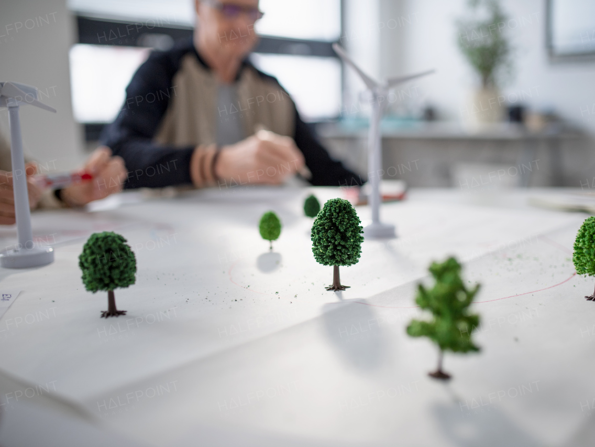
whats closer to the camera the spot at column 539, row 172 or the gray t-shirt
Comparing how far the spot at column 539, row 172 and the gray t-shirt are from the camera, the nearer is the gray t-shirt.
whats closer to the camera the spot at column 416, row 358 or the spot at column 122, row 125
Comparing how far the spot at column 416, row 358 and the spot at column 122, row 125 are from the camera, the nearer is the spot at column 416, row 358.
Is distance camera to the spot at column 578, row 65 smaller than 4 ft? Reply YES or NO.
NO
